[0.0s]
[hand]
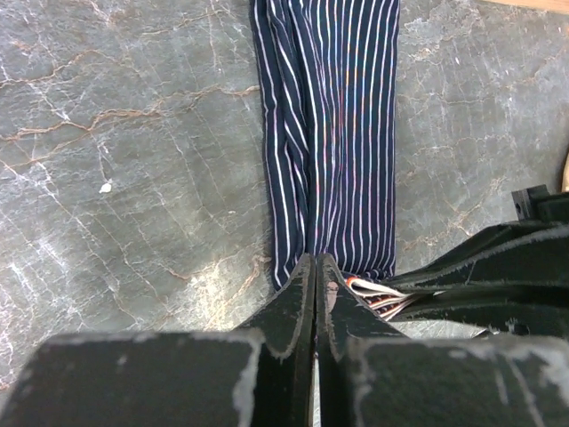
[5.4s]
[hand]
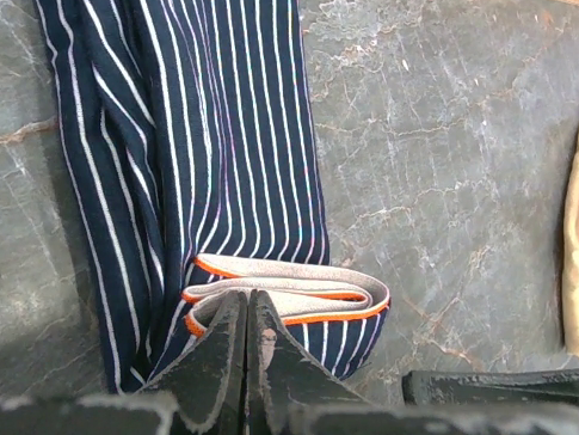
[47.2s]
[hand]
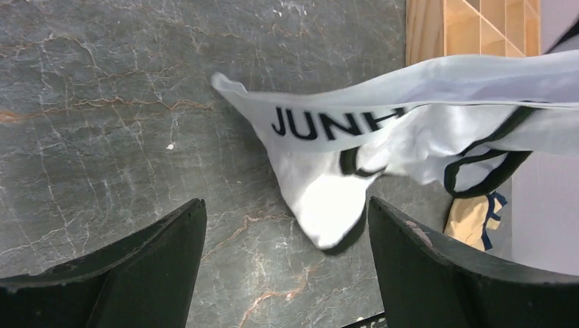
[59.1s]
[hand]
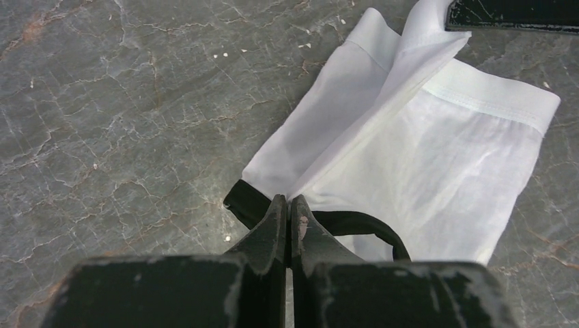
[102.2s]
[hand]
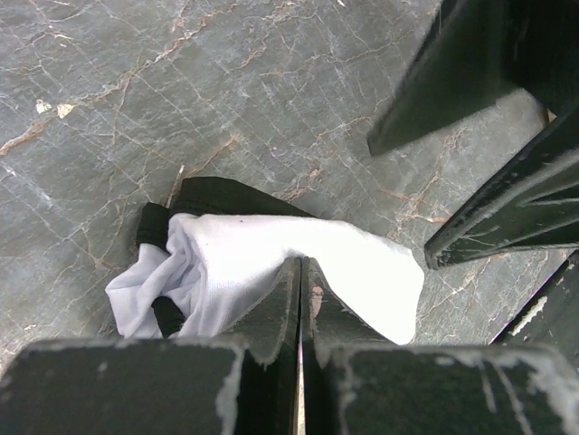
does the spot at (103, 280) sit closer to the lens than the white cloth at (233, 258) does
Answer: nope
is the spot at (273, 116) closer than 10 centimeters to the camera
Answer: nope
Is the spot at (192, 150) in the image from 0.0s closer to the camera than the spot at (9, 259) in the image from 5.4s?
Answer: nope
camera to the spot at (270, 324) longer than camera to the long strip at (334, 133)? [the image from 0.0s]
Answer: nope
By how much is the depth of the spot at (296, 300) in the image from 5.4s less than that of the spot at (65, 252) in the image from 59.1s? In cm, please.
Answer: 4.8 centimeters
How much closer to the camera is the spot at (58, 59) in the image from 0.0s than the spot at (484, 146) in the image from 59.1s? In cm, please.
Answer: 4.4 centimeters
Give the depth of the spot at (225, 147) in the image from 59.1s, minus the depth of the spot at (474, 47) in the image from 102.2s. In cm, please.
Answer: 5.6 centimeters
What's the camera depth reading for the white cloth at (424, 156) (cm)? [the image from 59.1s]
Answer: about 21.1 centimeters
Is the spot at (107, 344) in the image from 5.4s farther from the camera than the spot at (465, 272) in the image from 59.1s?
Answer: yep
